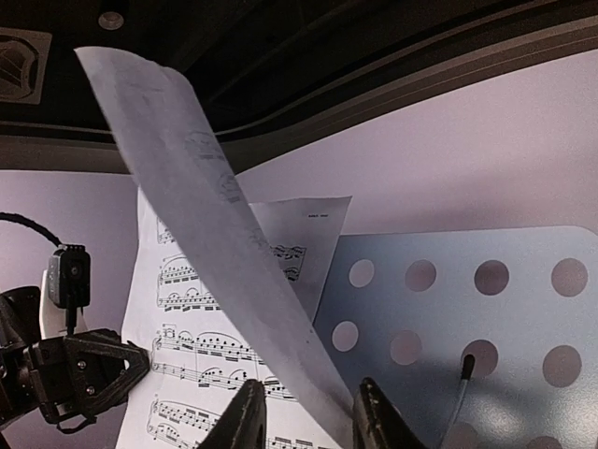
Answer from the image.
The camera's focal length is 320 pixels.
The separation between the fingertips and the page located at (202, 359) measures 0.099 meters.
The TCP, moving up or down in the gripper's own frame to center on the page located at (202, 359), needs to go 0.053 meters down.
